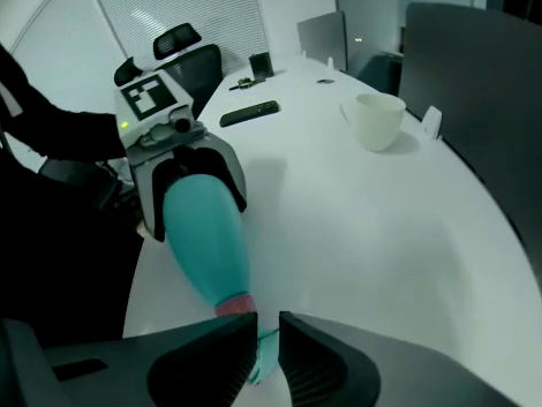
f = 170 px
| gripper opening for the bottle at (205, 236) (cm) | 7.6 |
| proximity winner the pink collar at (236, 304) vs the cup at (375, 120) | pink collar |
